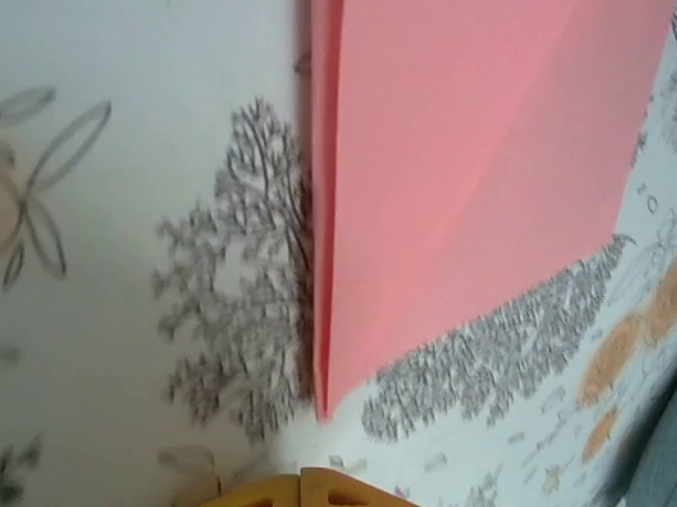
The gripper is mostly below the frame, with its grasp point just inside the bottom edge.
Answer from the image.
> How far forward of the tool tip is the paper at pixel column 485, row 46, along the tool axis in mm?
24
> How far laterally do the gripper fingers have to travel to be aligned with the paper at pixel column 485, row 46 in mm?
27 right
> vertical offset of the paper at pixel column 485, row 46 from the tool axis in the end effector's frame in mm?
65 up
